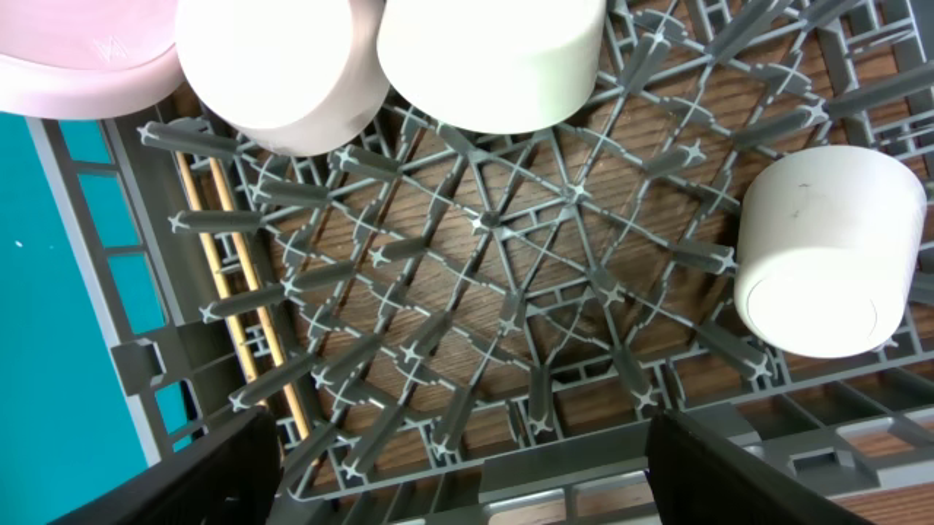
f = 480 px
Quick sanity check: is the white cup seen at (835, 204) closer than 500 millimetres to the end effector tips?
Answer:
Yes
